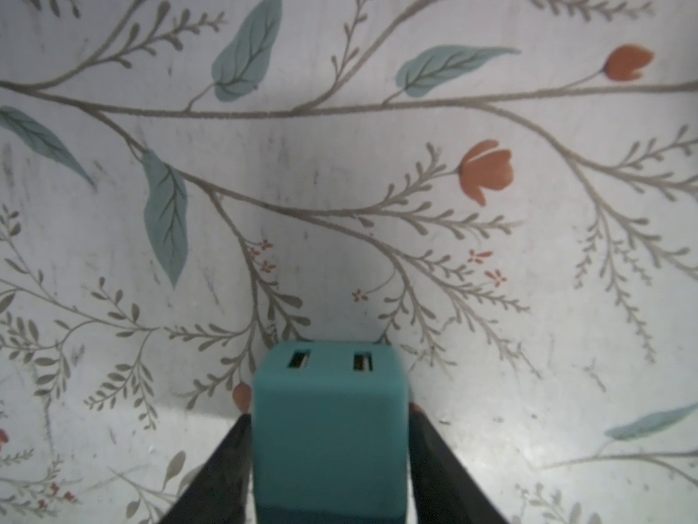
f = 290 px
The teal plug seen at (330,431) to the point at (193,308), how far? 2.3 inches
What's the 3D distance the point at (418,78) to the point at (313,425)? 3.6 inches
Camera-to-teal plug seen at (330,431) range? 2.9 inches
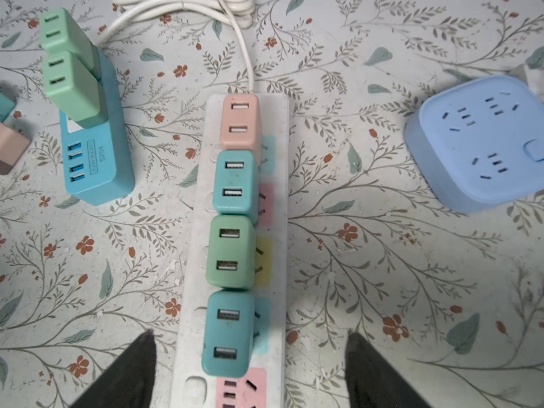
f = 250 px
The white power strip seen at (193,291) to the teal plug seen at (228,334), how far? 2.4 inches
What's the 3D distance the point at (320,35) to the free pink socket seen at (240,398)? 13.0 inches
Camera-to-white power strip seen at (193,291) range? 7.4 inches
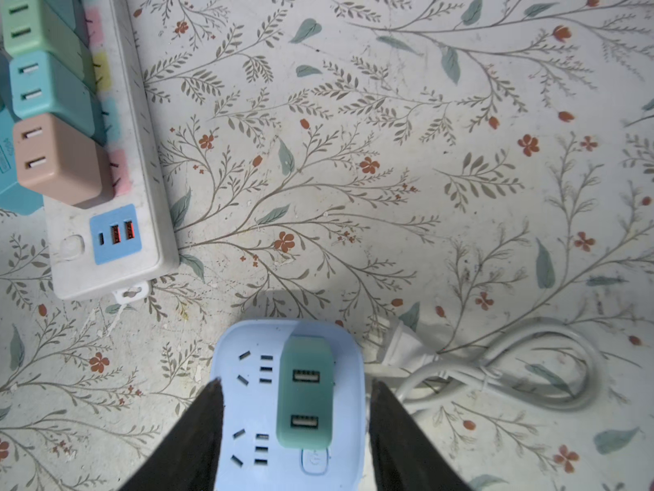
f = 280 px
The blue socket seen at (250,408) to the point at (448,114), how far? 10.0 inches
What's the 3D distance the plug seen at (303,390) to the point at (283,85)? 8.8 inches
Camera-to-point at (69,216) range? 6.9 inches
